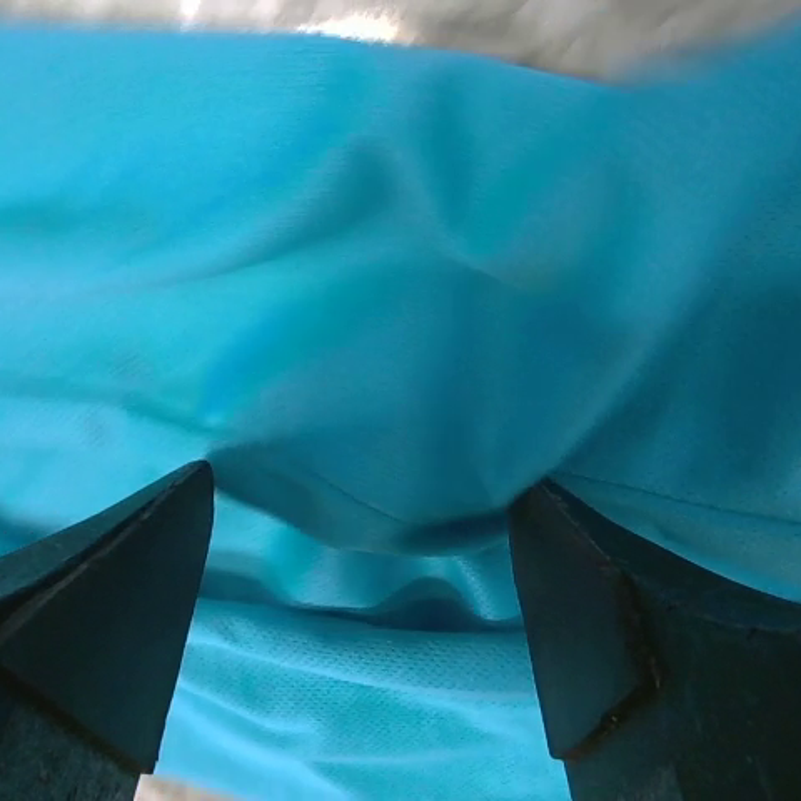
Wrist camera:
Does the TCP fall short of the cloth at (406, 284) after 40 mm along its heading? -> no
In the photo, does the cloth appear to the left of the hand? -> no
